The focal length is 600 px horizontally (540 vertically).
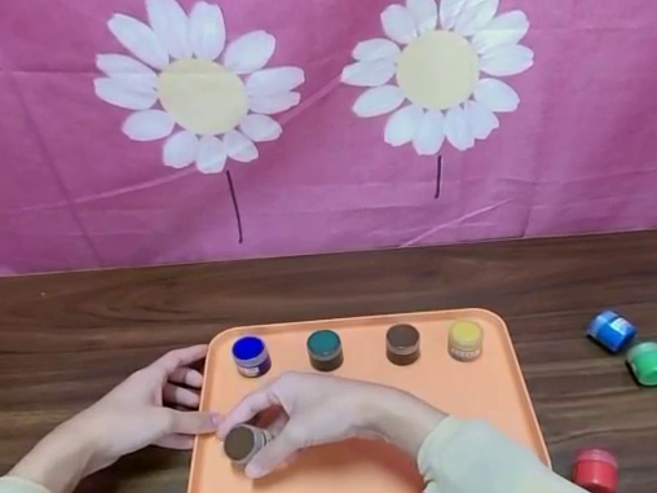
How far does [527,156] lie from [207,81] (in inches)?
13.32

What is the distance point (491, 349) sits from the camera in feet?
1.872

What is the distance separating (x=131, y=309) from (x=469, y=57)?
0.457 meters

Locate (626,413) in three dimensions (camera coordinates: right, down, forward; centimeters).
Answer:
(27.3, 16.9, 51.8)

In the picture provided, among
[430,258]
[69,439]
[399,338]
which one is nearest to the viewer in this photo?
[69,439]

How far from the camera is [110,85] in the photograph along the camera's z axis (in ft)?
1.805

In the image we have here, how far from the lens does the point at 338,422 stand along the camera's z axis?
44.5 centimetres

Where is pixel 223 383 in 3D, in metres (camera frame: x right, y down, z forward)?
(-0.101, 0.147, 0.578)

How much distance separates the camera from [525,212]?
2.238 feet

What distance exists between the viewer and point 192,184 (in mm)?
637

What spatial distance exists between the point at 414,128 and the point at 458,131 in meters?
0.047

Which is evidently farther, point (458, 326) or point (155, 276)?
point (155, 276)

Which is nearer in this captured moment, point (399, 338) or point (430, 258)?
point (399, 338)

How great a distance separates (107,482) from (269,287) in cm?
26.6

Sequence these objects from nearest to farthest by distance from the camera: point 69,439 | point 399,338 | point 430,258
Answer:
point 69,439 → point 399,338 → point 430,258

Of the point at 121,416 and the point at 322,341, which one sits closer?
the point at 121,416

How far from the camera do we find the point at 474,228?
70.7cm

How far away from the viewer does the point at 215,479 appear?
0.503 meters

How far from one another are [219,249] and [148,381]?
0.238m

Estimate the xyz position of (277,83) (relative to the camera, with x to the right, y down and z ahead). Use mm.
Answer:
(-45, -162, 550)

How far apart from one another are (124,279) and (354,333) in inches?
11.24

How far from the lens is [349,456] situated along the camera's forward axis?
516 mm

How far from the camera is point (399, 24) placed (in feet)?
1.830
